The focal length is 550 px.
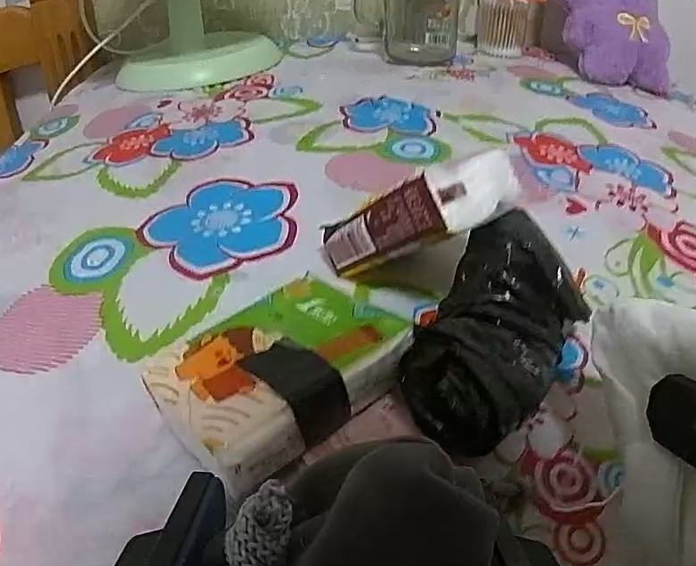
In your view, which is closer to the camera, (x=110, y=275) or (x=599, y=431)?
(x=599, y=431)

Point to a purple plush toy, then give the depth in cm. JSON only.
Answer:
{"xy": [610, 9], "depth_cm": 48.9}

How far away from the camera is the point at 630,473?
12.8cm

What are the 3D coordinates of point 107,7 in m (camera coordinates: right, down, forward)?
(-0.291, -0.349, 0.570)

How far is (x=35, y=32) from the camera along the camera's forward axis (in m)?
0.535

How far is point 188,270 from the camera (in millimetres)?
242

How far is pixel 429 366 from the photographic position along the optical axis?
149mm

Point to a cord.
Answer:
(261,563)

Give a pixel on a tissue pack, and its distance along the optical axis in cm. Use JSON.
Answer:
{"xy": [276, 374], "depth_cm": 14.8}

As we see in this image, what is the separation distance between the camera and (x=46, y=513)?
0.143m

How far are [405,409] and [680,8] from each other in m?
0.753

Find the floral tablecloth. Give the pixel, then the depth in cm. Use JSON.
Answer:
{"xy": [62, 276], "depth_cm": 24.3}

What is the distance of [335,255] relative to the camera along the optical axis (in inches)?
9.10

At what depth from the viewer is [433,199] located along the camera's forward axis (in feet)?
0.583

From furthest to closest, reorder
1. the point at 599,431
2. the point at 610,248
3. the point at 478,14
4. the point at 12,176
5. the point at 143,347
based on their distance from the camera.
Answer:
the point at 478,14 → the point at 12,176 → the point at 610,248 → the point at 143,347 → the point at 599,431

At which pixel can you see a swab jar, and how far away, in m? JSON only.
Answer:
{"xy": [507, 22], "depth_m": 0.542}

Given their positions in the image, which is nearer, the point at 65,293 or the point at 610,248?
the point at 65,293

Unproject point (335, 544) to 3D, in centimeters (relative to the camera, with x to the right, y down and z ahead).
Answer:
(-0.2, 4.0, 7.7)

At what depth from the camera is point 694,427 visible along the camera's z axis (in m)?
0.106

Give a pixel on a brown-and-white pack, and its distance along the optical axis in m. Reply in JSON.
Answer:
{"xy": [418, 214], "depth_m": 0.184}

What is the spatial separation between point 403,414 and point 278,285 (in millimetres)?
97

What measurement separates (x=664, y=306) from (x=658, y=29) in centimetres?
53.6

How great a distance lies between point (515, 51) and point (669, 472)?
0.561 metres
